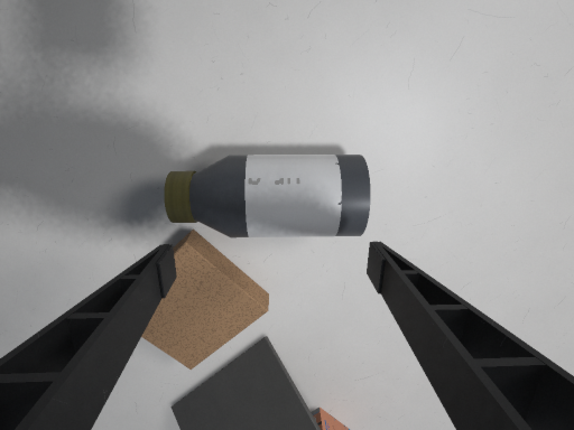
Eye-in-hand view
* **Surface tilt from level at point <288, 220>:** 12°
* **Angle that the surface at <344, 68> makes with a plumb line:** 90°
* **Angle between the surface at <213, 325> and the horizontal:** 0°
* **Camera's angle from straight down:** 23°
